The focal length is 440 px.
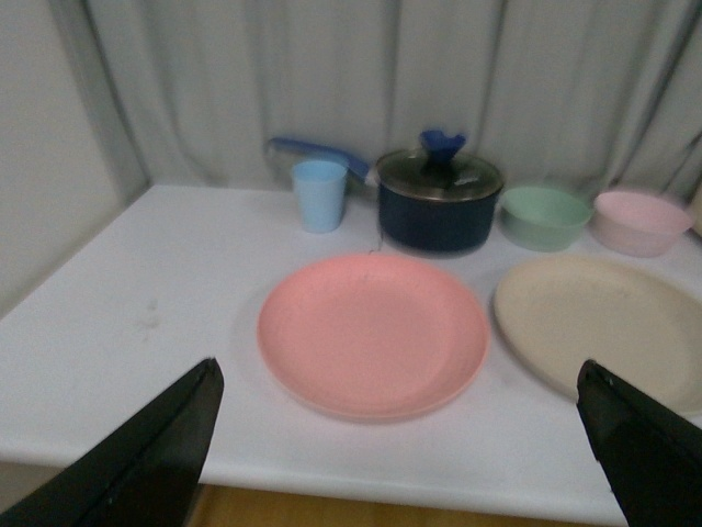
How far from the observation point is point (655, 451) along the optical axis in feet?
0.251

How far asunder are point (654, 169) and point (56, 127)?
82.2 centimetres

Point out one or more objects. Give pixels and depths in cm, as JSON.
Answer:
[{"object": "pink plate", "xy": [372, 334], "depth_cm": 45.9}]

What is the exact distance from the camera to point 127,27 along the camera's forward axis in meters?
0.570

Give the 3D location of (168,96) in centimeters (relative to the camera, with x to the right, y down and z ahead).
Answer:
(-26.8, -25.5, 63.7)

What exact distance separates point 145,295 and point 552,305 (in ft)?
1.540

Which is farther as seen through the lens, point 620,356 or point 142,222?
point 142,222

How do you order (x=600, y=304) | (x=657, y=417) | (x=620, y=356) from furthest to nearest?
1. (x=600, y=304)
2. (x=620, y=356)
3. (x=657, y=417)

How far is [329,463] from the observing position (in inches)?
13.44

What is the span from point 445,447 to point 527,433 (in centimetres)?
7.1

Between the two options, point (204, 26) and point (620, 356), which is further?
point (204, 26)

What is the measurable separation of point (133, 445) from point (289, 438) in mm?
309

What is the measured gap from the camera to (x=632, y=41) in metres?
0.536

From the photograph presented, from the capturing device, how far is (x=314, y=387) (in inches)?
15.64

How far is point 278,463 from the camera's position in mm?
341

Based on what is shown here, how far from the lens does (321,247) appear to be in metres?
0.599

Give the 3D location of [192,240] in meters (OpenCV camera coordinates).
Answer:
(-0.221, -0.040, 0.609)

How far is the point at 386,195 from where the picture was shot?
1.847 feet
